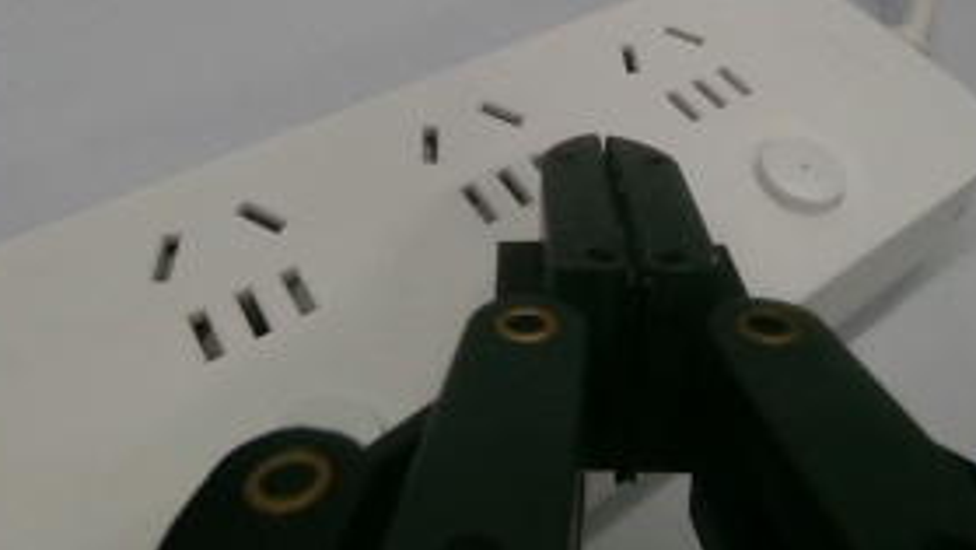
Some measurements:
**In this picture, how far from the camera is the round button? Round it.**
0.12m

